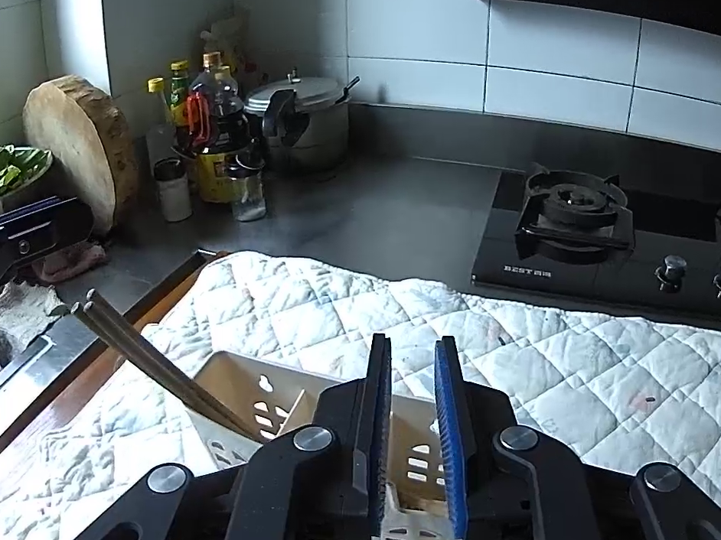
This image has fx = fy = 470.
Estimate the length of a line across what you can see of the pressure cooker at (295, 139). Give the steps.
Real size ≈ 20.6 cm
Opposite edges: (292, 173), (303, 77)
Size in the image = √((303 - 292)² + (173 - 77)²) = 97 px
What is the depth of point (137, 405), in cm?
41.3
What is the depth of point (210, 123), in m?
0.787
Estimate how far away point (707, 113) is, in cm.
87.1
